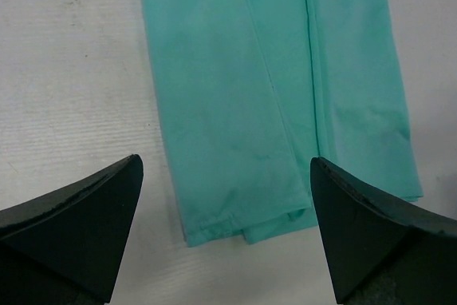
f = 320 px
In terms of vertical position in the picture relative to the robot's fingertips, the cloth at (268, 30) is further up.
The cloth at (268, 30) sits 17.8 cm from the gripper's fingertips.
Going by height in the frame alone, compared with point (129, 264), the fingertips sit higher.
